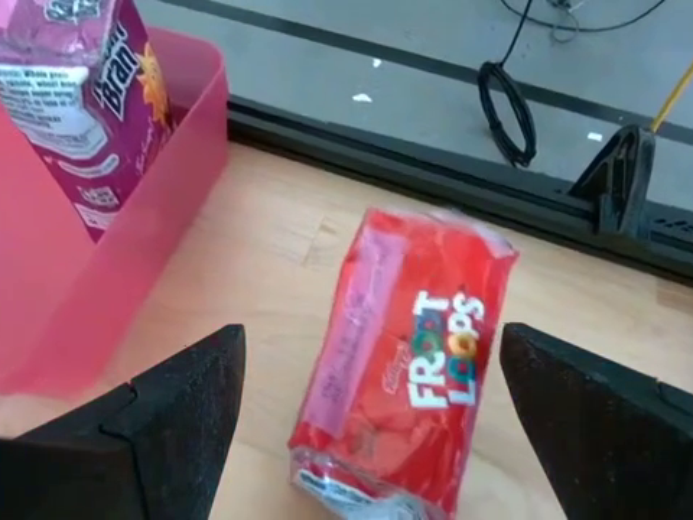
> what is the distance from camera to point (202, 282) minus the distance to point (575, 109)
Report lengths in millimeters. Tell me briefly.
Estimated -1237 millimeters.
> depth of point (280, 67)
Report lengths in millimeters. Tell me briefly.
About 1526 millimeters from the camera.
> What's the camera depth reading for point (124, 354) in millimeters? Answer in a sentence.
That's 225 millimeters.
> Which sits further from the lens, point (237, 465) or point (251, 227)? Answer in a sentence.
My answer is point (251, 227).
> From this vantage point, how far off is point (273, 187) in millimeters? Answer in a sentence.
It's 275 millimeters away.
